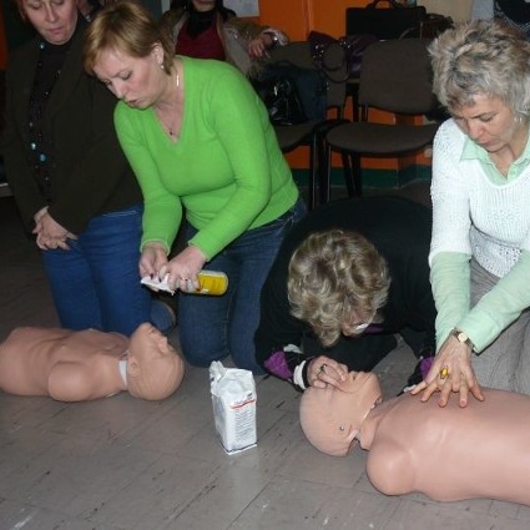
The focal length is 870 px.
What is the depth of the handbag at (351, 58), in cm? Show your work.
Edge pixels: (308, 35), (378, 40)
Real size ≈ 33.6 cm
Apparent size = √((378 - 308)² + (40 - 35)²) = 70 px
Distance from the camera = focal length × real size / apparent size = 870 × 33.6 / 70 = 417.6 cm
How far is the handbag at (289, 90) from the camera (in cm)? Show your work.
Edge pixels: (252, 84), (327, 84)
Real size ≈ 34.3 cm
Apparent size = 327 - 252 = 75 px
Distance from the camera = focal length × real size / apparent size = 870 × 34.3 / 75 = 397.9 cm
